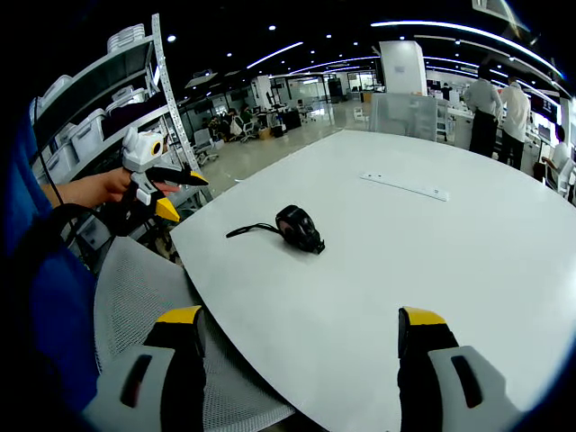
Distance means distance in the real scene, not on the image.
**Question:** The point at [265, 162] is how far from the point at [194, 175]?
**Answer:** 296.4 centimetres

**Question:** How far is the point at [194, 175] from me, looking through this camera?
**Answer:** 34.3 centimetres

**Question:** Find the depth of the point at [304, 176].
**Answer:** 67.7 centimetres

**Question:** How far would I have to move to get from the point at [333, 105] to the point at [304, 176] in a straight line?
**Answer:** 560.5 centimetres

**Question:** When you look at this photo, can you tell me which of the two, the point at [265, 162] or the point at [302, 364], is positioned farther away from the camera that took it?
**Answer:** the point at [265, 162]

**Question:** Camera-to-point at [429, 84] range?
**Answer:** 329.4 centimetres

